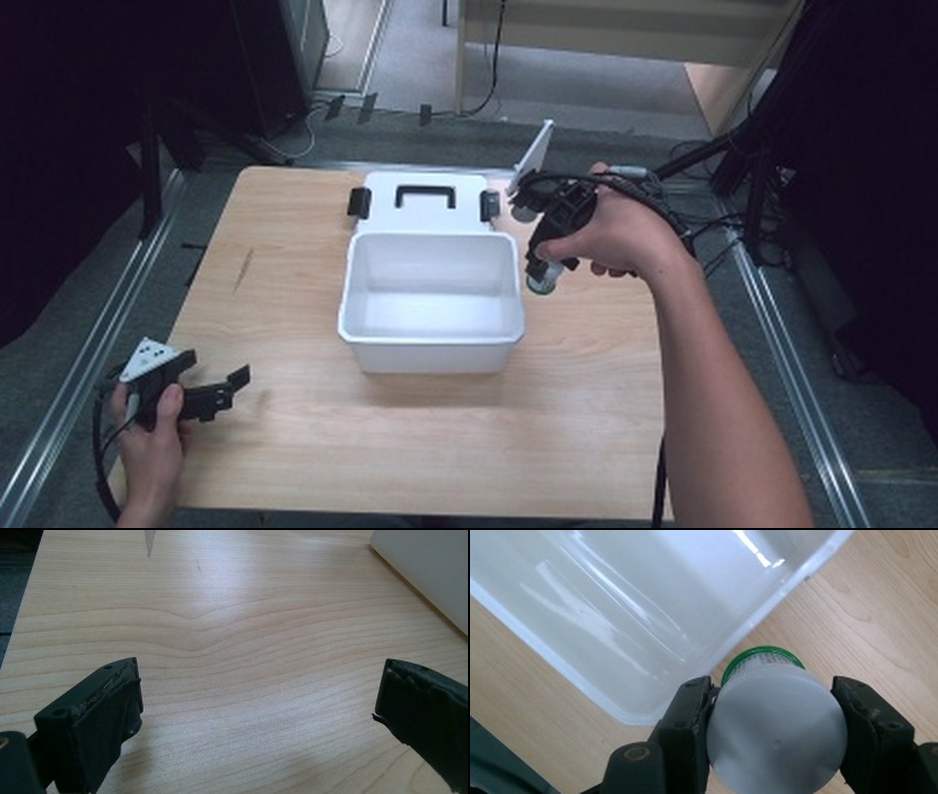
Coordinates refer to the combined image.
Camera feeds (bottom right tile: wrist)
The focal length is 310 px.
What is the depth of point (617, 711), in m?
0.16
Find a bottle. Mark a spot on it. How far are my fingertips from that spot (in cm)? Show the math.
Where the fingertips would meet: at (771, 702), depth ≈ 11.2 cm
Bottle: at (774, 728), depth ≈ 8.5 cm
Forward = object depth − fingertip depth = 8.5 − 11.2 = -2.7 cm
Right of the fingertips ≈ -0.1 cm
Down from the fingertips ≈ 0.5 cm
Total distance = √(forward² + right² + down²) = √((-2.7)² + (-0.1)² + 0.5²) = 2.7 cm
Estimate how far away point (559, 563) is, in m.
0.27
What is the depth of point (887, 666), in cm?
28.9
